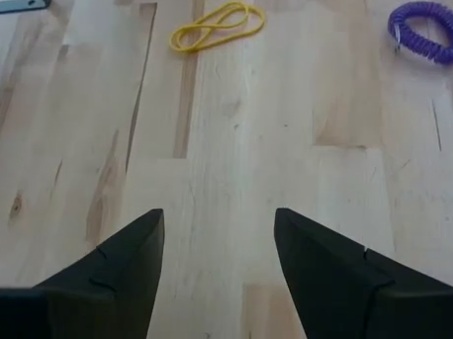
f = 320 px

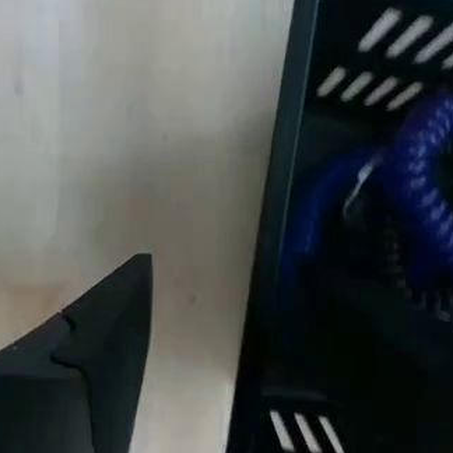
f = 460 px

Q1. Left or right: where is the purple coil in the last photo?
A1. Right.

